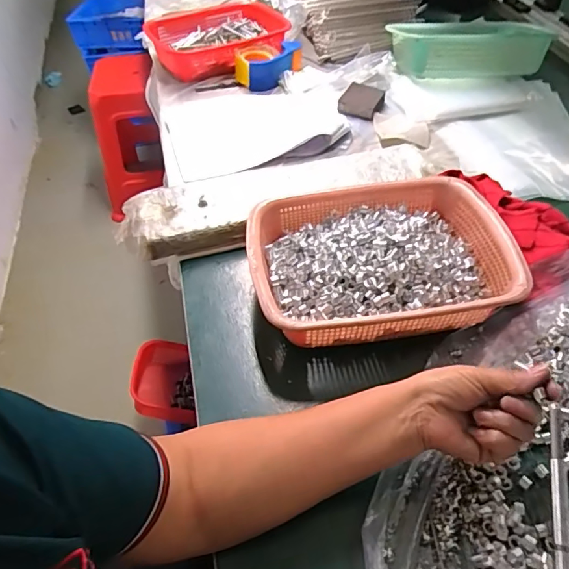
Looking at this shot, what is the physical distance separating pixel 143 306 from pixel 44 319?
1.125 ft

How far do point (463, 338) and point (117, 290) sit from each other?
1.30 meters

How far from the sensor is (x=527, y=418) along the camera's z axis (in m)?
0.39

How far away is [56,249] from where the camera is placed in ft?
5.55

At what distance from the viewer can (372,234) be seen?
57.6 cm

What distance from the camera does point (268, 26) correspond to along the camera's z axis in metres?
1.06

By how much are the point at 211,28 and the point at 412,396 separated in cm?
95.9

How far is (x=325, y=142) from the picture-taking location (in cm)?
79.3

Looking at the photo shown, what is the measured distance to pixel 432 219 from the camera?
24.75 inches

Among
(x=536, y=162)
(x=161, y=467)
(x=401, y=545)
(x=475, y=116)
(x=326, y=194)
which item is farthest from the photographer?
(x=475, y=116)

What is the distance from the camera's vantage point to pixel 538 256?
0.57m

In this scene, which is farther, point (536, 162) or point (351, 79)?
point (351, 79)

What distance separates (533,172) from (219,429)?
645 mm

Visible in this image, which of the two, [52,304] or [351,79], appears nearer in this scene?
[351,79]

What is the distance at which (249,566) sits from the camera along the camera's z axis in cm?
39.3

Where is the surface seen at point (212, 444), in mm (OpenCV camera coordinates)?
(-59, 131, 391)

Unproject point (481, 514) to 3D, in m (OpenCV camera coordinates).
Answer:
(0.167, 0.195, 0.404)

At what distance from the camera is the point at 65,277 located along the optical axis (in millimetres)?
1637

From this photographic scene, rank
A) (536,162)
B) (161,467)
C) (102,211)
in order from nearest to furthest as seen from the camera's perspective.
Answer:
1. (161,467)
2. (536,162)
3. (102,211)

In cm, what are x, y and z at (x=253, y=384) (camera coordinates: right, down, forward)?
(-3.3, 10.7, 50.9)

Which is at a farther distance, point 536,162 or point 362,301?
point 536,162

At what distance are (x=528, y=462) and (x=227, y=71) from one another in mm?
865

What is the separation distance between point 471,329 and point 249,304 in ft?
0.85
